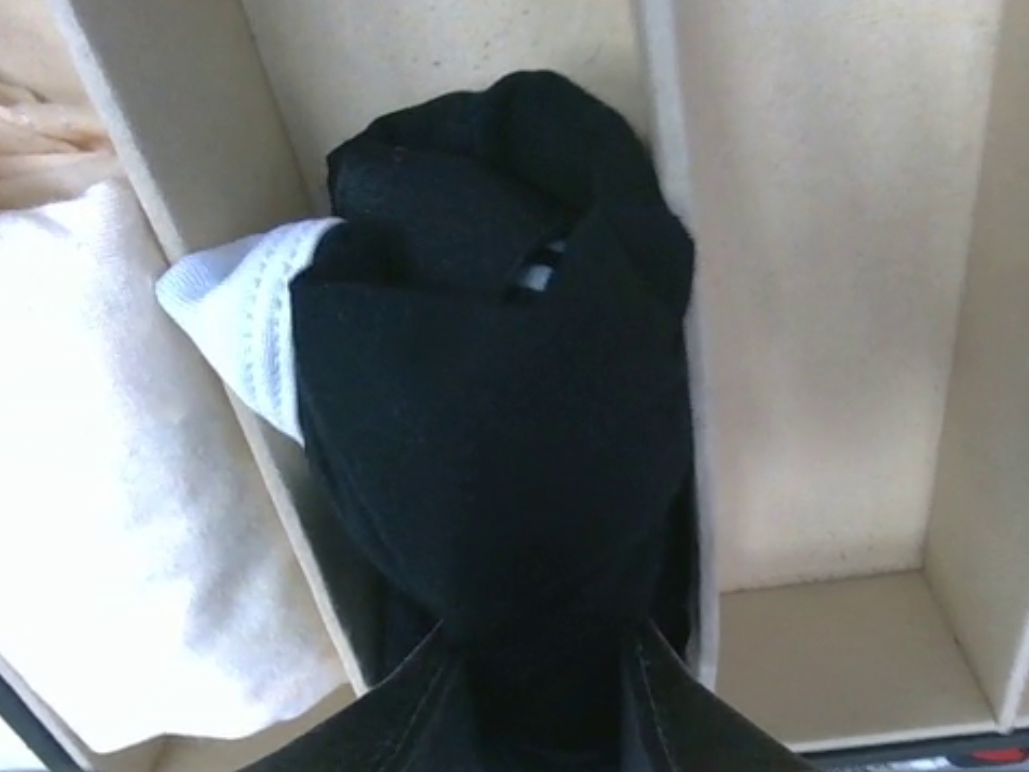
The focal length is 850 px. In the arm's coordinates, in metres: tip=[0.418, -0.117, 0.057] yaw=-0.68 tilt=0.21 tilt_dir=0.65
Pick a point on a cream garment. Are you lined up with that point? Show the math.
Cream garment: pixel (78, 494)
Going straight down, the gripper lands at: (552, 627)
Error right in the picture ~ -0.063 m
Error up in the picture ~ 0.041 m
Picture right, in the arm's axes = (cos(yaw), sin(yaw)) = (cos(-0.68), sin(-0.68)) = (0.778, -0.629)
Picture up, in the arm's axes = (-sin(yaw), cos(yaw)) = (0.629, 0.778)
Move = error right * picture right + error up * picture up = -0.063 * (0.778, -0.629) + 0.041 * (0.629, 0.778) = (-0.023, 0.072) m
New position = tip + move = (0.418, -0.117) + (-0.023, 0.072) = (0.395, -0.045) m
Distance to move = sqrt((-0.023)**2 + 0.072**2) = 0.076 m
Lined up (within 0.02 m)? 0.076 >= 0.02, so no
